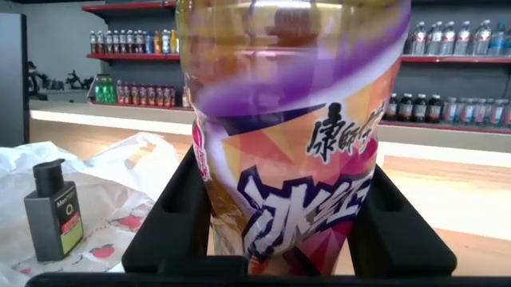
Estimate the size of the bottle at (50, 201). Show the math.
Actual size ~ 14.1 cm
Opposite edges: (43, 164), (63, 258)
Size in the image = sqrt((63 - 43)**2 + (258 - 164)**2) = 96 px
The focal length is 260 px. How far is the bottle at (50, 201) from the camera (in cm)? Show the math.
Distance = focal length * actual size / size in the image = 260 * 14.1 / 96 = 38.2 cm
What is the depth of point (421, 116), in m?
1.63
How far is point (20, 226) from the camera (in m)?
0.39
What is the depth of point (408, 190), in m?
0.46
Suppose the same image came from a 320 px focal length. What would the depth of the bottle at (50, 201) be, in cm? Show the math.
Distance = focal length * actual size / size in the image = 320 * 14.1 / 96 = 47.0 cm
